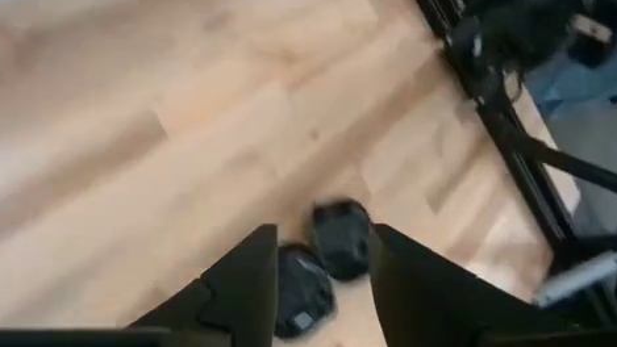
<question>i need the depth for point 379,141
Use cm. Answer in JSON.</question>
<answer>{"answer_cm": 54.5}</answer>
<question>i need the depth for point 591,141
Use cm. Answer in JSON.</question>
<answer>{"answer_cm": 320.9}</answer>
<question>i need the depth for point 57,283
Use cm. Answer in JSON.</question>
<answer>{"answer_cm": 30.5}</answer>
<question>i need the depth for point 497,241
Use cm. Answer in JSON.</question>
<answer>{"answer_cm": 65.8}</answer>
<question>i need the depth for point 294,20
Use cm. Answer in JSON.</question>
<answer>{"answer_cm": 49.7}</answer>
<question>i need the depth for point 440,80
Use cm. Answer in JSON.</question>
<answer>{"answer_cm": 65.2}</answer>
